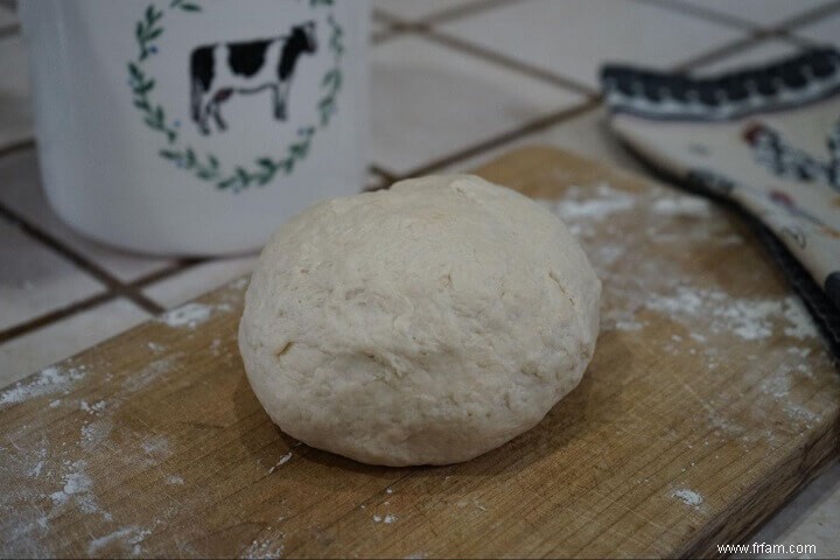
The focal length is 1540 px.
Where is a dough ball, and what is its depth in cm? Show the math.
Location: (418, 322)
Edge pixels: (243, 350), (600, 291)
Size in the image = sqrt((600 - 243)^2 + (350 - 291)^2) = 362 px
Physical size ≈ 14.5 cm
Distance = focal length * physical size / size in the image = 1540 * 14.5 / 362 = 61.7 cm
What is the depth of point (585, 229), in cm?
75.7
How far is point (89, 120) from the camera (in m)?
0.723
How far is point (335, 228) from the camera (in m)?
0.637
